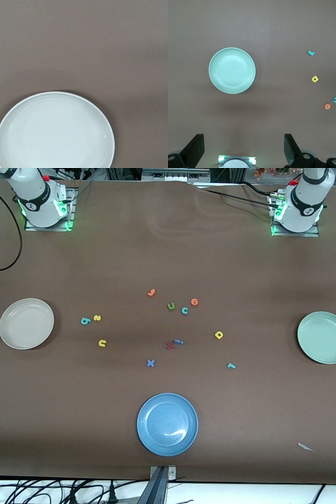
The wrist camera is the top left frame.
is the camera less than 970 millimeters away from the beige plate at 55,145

yes

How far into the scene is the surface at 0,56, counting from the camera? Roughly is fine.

It's 473 millimeters away.

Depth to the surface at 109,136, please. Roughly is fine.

Roughly 505 millimeters.

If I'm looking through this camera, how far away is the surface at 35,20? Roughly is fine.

About 463 millimeters from the camera.

